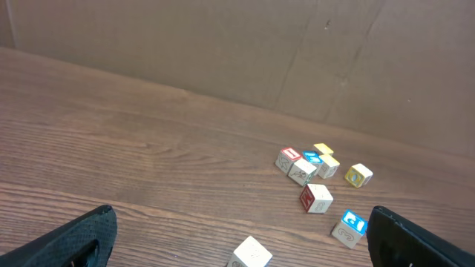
> how much do we translate the arm in the plane normal to the approach direction to target the blue-and-white block located at (349, 231)
0.141m right; 0.172m down
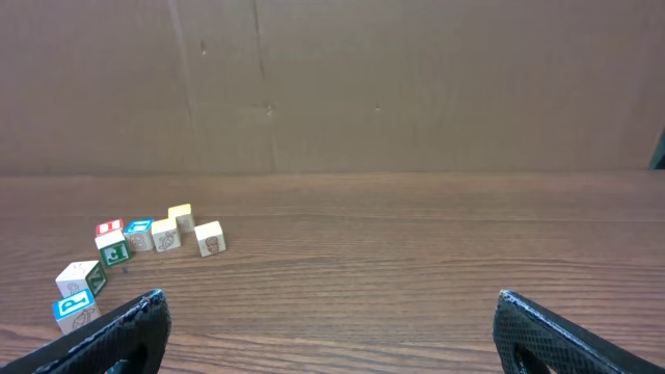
> how much do we translate the arm in the plane normal to the approach direction to target the blue-and-white block located at (75, 310)
0.238m left; 0.164m down
